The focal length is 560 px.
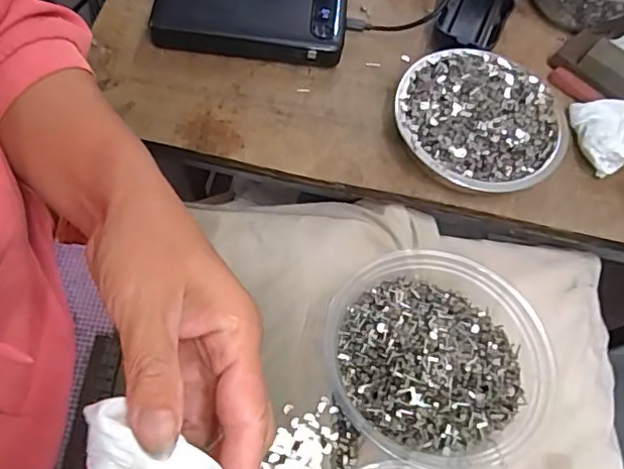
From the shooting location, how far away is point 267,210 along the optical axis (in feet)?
1.492

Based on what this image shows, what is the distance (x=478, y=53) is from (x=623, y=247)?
17.6 centimetres

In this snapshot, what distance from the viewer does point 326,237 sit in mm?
432

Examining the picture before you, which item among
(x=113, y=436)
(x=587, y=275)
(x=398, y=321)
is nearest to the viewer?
(x=113, y=436)

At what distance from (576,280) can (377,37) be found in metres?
0.250

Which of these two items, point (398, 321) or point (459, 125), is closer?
point (398, 321)

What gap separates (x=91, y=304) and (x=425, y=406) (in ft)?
0.754

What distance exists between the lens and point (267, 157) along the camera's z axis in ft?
1.359

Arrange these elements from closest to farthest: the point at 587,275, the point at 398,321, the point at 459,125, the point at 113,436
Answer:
the point at 113,436, the point at 398,321, the point at 459,125, the point at 587,275

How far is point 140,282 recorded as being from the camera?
0.663ft

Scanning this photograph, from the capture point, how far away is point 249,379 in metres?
0.209

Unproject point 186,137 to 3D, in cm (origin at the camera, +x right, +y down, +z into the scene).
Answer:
(-9.4, -7.3, 41.2)

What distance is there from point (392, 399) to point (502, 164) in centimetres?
18.6

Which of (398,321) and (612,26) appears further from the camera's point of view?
(612,26)

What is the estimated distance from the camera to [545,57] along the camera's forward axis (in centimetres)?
48.9

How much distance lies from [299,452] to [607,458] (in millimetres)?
204

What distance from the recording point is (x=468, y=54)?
0.443m

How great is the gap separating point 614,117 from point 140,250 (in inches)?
15.00

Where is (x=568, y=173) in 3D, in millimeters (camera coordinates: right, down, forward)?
(190, -46, 444)

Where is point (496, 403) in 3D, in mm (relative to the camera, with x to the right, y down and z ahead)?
(110, 102, 359)

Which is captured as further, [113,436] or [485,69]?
[485,69]

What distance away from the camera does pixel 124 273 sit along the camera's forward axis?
20.4cm

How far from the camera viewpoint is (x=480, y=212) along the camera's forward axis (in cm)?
42.3
